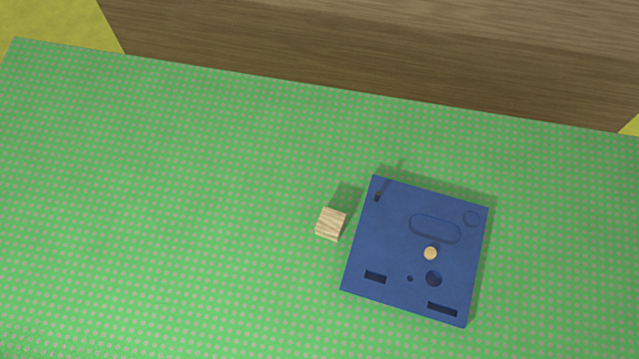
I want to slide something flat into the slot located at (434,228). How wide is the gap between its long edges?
About 3.6 cm.
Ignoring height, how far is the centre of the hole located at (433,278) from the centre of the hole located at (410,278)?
About 3.5 cm.
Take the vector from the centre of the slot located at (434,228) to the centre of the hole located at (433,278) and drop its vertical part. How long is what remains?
About 7.6 cm.
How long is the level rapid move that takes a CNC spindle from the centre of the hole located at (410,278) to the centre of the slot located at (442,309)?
About 6.2 cm.
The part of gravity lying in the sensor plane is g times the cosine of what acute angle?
About 70°.
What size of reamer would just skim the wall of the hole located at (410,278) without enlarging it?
About 1.0 cm.
